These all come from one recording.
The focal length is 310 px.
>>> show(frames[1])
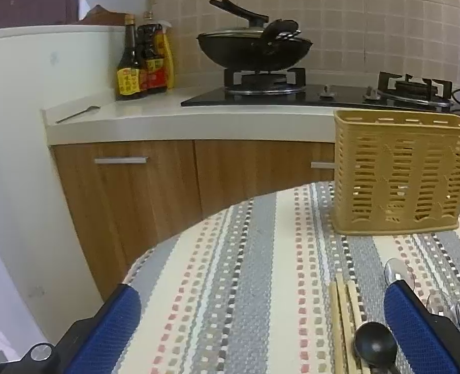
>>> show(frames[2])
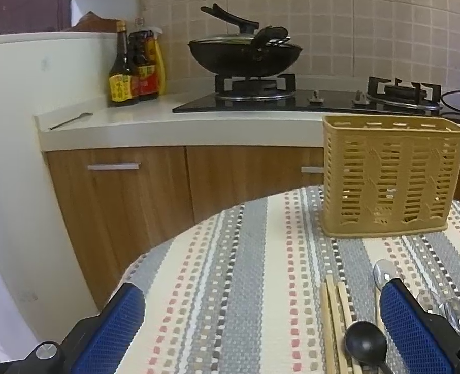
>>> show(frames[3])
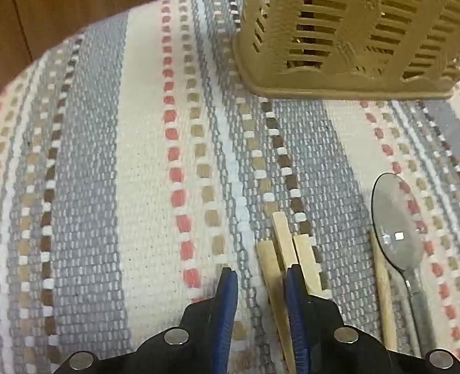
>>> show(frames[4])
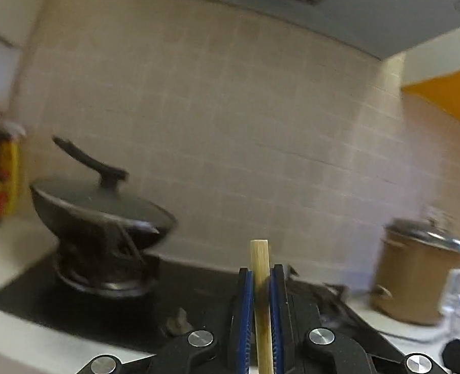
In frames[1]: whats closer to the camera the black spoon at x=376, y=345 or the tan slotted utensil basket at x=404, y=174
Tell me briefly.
The black spoon.

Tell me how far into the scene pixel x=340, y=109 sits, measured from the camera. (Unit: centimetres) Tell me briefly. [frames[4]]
Around 90.5 cm.

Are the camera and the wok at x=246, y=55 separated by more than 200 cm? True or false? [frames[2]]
false

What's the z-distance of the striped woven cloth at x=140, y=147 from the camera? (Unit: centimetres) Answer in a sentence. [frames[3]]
The camera is 15.9 cm from the striped woven cloth at x=140, y=147.

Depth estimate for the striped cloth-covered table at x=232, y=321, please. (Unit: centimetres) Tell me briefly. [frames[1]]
26.7 cm or so.

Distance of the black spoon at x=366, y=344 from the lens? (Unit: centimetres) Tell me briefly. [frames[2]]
20.5 cm, roughly.

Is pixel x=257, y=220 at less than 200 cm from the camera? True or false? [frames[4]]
true

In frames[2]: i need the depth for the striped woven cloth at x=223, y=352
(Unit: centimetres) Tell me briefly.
About 24.2 cm from the camera.

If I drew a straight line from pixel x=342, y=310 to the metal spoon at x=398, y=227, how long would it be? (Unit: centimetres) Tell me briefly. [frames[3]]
Approximately 5.5 cm.

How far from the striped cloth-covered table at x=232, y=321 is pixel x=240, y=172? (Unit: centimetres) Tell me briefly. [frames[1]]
Just about 37.2 cm.

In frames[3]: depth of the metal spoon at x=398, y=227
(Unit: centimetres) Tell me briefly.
About 14.5 cm from the camera.

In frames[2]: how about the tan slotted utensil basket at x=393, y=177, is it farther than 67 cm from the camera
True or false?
false

